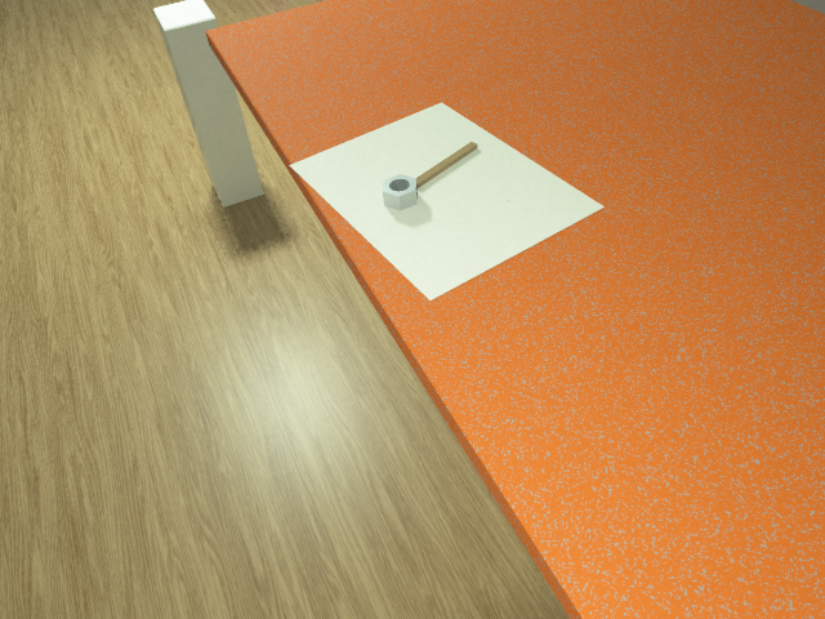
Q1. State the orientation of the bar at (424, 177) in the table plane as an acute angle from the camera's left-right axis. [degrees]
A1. 46°

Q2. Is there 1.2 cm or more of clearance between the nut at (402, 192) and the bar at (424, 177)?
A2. no

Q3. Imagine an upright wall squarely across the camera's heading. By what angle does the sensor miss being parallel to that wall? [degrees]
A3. 45°

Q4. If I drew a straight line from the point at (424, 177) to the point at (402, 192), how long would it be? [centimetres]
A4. 5.7 cm

